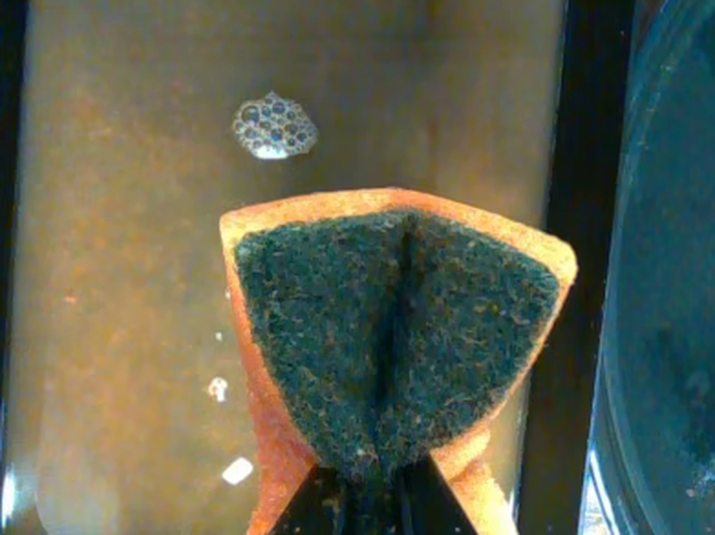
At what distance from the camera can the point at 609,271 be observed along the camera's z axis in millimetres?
161

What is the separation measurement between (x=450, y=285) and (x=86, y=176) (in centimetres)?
15.3

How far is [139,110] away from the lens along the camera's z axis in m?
0.193

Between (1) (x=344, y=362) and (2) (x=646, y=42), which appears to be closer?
(1) (x=344, y=362)

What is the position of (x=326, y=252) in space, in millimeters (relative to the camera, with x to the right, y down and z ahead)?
(-4, -2, 83)

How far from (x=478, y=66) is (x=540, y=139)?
0.032 metres

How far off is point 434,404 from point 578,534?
11.1cm

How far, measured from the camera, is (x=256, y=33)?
192 mm

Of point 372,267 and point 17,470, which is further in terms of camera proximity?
point 17,470

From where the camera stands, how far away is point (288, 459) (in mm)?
90

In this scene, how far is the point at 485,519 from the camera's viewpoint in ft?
0.300

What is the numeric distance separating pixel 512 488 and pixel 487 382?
136mm

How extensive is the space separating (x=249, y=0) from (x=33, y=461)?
16.8 centimetres

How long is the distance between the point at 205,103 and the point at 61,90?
4.6 cm

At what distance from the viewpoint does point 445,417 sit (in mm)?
83

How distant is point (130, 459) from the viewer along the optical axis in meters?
0.200

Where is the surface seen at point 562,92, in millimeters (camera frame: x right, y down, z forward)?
(67, -58, 192)

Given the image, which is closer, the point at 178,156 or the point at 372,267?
the point at 372,267

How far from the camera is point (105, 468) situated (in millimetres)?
200

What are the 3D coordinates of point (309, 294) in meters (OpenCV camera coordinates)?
(-0.007, 0.004, 0.083)

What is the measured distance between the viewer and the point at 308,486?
7.7 centimetres
